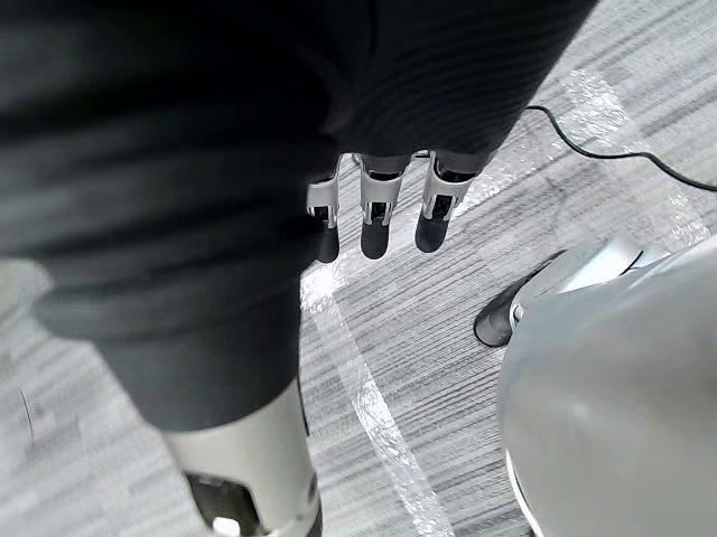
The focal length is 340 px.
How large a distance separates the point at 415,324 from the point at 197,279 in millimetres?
530

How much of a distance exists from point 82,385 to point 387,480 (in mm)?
694

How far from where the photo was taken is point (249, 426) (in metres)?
0.065

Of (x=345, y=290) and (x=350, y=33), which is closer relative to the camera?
(x=350, y=33)

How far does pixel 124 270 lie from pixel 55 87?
0.023 metres

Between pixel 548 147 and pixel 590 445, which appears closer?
pixel 590 445

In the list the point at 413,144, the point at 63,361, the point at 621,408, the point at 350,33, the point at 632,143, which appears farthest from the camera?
the point at 63,361

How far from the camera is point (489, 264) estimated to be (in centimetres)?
53.5

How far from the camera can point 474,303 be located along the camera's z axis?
540 mm

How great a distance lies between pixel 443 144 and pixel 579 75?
0.615m

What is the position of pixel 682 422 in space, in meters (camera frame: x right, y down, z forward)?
(0.102, 0.043, 0.103)

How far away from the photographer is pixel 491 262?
53.4 centimetres

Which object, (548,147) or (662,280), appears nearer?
(662,280)

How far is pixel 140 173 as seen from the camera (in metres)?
0.041

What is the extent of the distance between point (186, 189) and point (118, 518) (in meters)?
0.940

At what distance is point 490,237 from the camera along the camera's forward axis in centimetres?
53.7

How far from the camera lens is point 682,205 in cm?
47.2

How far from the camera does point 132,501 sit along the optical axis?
2.251 ft

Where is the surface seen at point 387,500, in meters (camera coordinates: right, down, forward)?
(0.058, 0.358, 0.556)

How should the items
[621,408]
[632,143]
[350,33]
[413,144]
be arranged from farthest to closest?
[632,143]
[621,408]
[413,144]
[350,33]

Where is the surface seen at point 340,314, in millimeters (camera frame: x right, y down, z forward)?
(-20, 57, 598)

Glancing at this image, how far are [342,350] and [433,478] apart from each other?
9.70 inches

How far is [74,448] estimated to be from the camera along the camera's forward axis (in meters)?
0.742
